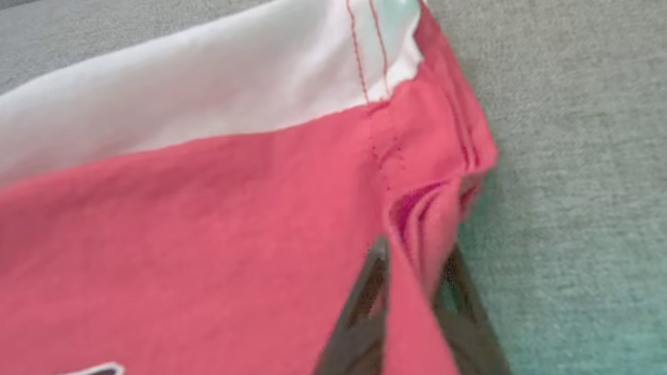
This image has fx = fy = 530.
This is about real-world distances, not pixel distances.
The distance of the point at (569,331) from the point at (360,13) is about 9.0 cm.
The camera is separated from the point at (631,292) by 8.1 cm.
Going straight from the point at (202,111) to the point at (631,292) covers 10.5 cm.
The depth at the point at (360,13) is 13.3 cm.
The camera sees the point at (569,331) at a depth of 8.0 cm.
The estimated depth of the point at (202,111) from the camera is 13.8 cm.
